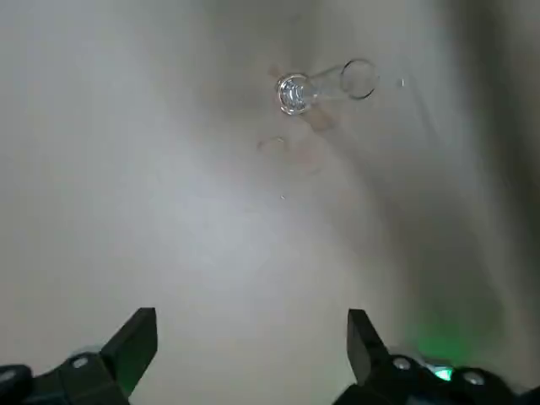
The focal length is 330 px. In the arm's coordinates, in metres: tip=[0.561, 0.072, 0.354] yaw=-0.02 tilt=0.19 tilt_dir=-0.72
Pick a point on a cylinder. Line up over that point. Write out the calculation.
Cylinder: at (295, 91)
Going straight down, the gripper lands at: (235, 182)
Offset right in the picture ≈ 0.091 m
Offset up in the picture ≈ 0.132 m
Picture right, in the arm's axes = (cos(yaw), sin(yaw)) = (cos(-0.02), sin(-0.02)) = (1.000, -0.020)
Picture up, in the arm's axes = (-sin(yaw), cos(yaw)) = (0.020, 1.000)
Move = offset right · picture right + offset up · picture up = 0.091 · (1.000, -0.020) + 0.132 · (0.020, 1.000) = (0.094, 0.130) m
New position = tip + move = (0.561, 0.072) + (0.094, 0.130) = (0.655, 0.202) m
Length of the move = √(0.094² + 0.130²) = 0.160 m
Lined up to begin with (within 0.02 m)? 0.160 ≥ 0.02, so no
